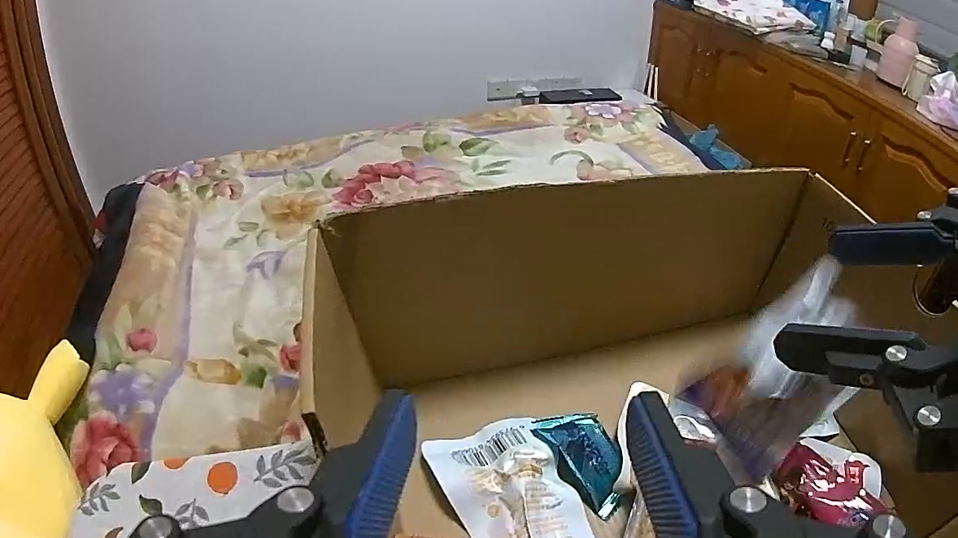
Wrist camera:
the depth move for the cardboard box at <524, 301> to reach the wooden dresser at <786, 110>, relative to the camera, is farther
The way the shiny blue snack packet at <578, 440> must go, vertically in the frame, to land at the cardboard box at <524, 301> is up.
Which way the wooden dresser at <786, 110> moves to reach the cardboard box at <524, 301>, left or right in the image: left.
The horizontal direction the wooden dresser at <786, 110> must move in the image to reach the shiny blue snack packet at <578, 440> is left.
In terms of distance from the viewer, the wooden dresser at <786, 110> is, compared with the shiny blue snack packet at <578, 440>, farther.
The vertical direction in the picture that takes the wooden dresser at <786, 110> to the cardboard box at <524, 301> is down.
